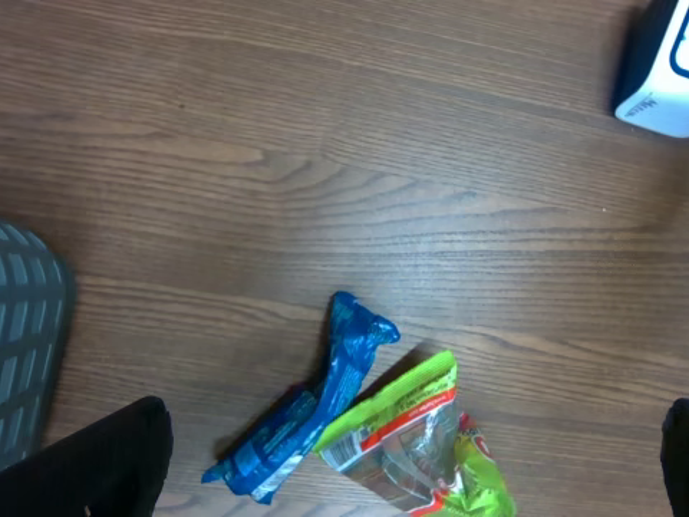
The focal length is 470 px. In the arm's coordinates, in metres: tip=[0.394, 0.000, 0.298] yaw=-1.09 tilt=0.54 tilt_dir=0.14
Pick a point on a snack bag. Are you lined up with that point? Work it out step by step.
Snack bag: at (399, 444)
Where the gripper would land: (341, 319)
Gap right in the picture ≈ 0.043 m
Gap up in the picture ≈ -0.090 m
Picture right, in the arm's axes = (cos(yaw), sin(yaw)) = (cos(-1.09), sin(-1.09)) = (0.462, -0.887)
Picture up, in the arm's axes = (-sin(yaw), cos(yaw)) = (0.887, 0.462)
Move = gap right × picture right + gap up × picture up = 0.043 × (0.462, -0.887) + (-0.090) × (0.887, 0.462) = (-0.060, -0.080) m
Target = tip + move = (0.394, 0.000) + (-0.060, -0.080) = (0.334, -0.080) m
Length of the move = √((-0.060)² + (-0.080)²) = 0.100 m
Lined up (within 0.02 m)? 0.100 ≥ 0.02, so no
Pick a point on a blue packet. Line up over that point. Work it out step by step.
Blue packet: at (259, 464)
Where the gripper would land: (341, 319)
Gap right in the picture ≈ -0.059 m
Gap up in the picture ≈ -0.106 m
Picture right, in the arm's axes = (cos(yaw), sin(yaw)) = (cos(-1.09), sin(-1.09)) = (0.462, -0.887)
Picture up, in the arm's axes = (-sin(yaw), cos(yaw)) = (0.887, 0.462)
Move = gap right × picture right + gap up × picture up = -0.059 × (0.462, -0.887) + (-0.106) × (0.887, 0.462) = (-0.121, 0.003) m
Target = tip + move = (0.394, 0.000) + (-0.121, 0.003) = (0.273, 0.003) m
Length of the move = √((-0.121)² + 0.003²) = 0.121 m
Lined up before moving (within 0.02 m)? 0.121 ≥ 0.02, so no
